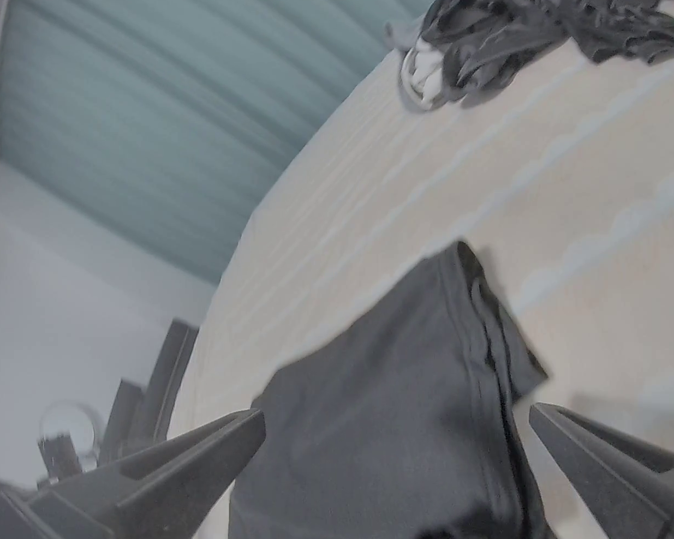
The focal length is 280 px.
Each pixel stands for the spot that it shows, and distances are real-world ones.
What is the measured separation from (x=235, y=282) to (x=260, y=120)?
3.464 feet

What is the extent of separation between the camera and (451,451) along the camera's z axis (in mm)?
106

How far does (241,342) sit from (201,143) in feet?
5.120

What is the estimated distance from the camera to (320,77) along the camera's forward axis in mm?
1292

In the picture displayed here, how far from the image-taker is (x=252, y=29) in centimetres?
113.6

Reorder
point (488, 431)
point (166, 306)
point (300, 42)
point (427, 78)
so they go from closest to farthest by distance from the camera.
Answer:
1. point (488, 431)
2. point (427, 78)
3. point (300, 42)
4. point (166, 306)

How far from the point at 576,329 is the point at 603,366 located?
21 mm

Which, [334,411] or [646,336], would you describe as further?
[334,411]

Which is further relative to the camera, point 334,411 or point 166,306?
point 166,306

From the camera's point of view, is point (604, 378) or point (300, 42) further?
point (300, 42)

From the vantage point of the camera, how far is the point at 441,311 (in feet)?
0.488

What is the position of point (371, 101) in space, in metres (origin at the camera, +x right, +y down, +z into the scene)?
(0.075, -0.422, 0.646)

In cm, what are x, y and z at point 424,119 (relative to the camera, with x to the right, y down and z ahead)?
(10.6, -19.4, 32.5)

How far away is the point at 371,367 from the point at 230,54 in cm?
167.6

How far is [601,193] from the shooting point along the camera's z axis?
0.104 metres

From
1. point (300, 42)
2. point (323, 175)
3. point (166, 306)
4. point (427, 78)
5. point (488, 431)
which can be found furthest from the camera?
point (166, 306)

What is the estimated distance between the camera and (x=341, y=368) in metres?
0.199

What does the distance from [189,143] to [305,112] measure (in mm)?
771

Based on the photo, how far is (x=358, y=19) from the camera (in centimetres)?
106.4

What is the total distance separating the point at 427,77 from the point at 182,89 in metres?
1.657

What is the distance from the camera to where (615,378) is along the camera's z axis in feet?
0.232

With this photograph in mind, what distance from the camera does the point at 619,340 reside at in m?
0.075

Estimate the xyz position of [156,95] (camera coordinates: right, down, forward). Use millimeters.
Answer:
(-1092, -994, 1382)
